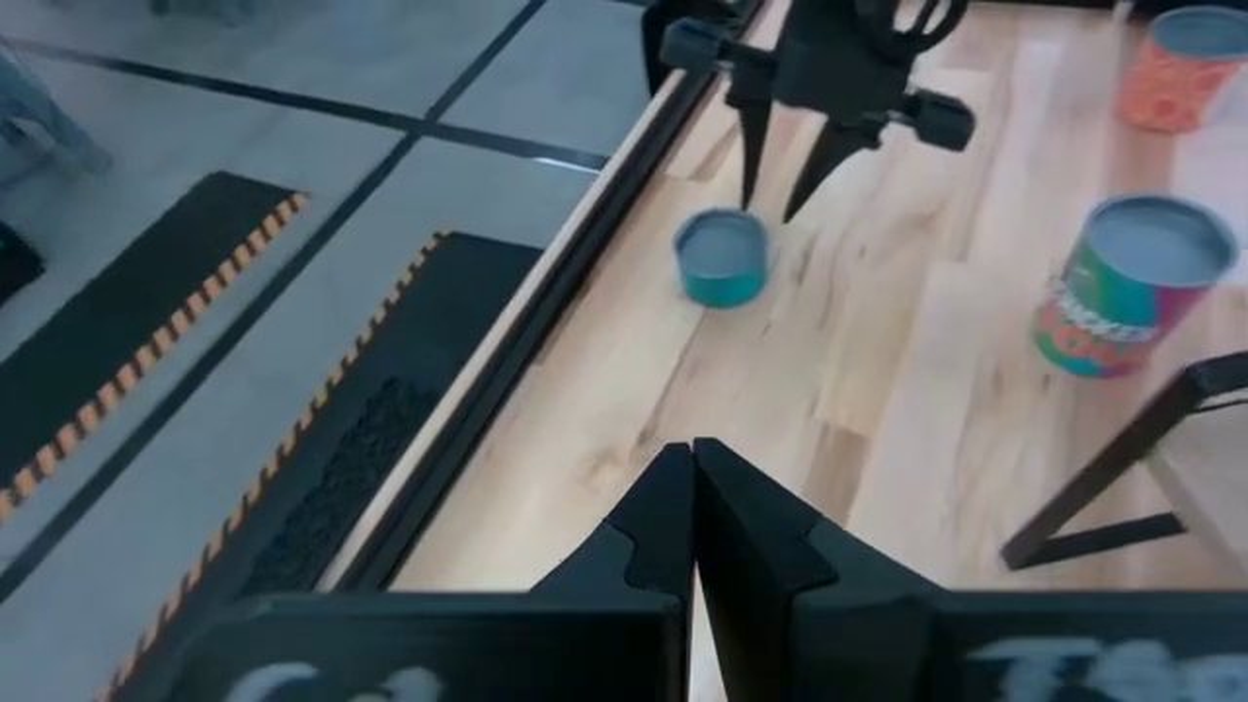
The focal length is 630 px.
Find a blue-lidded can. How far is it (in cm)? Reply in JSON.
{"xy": [722, 236], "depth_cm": 44.4}
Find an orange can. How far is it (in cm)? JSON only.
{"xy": [1194, 51], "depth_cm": 42.7}
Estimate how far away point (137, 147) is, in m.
2.423
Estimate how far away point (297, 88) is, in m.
2.466
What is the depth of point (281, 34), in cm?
275.4
